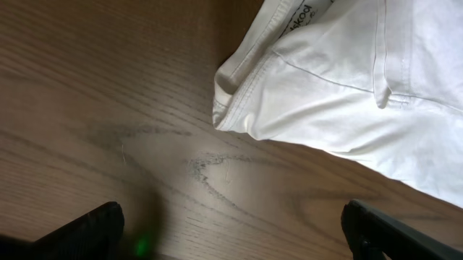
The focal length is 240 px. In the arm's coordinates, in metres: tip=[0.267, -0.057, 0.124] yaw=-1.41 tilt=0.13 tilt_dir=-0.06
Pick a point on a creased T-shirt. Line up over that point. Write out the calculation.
Creased T-shirt: pixel (340, 78)
Going straight down, the gripper lands at: (228, 122)
Gap right in the picture ~ 0.095 m
Gap up in the picture ~ 0.040 m
Picture right, in the arm's axes = (cos(yaw), sin(yaw)) = (cos(-1.41), sin(-1.41)) = (0.160, -0.987)
Picture up, in the arm's axes = (-sin(yaw), cos(yaw)) = (0.987, 0.160)
Move = gap right * picture right + gap up * picture up = 0.095 * (0.160, -0.987) + 0.040 * (0.987, 0.160) = (0.055, -0.087) m
New position = tip + move = (0.267, -0.057) + (0.055, -0.087) = (0.322, -0.144) m
Distance to move = sqrt(0.055**2 + (-0.087)**2) = 0.103 m
Lined up before the move (within 0.02 m)? 0.103 >= 0.02, so no
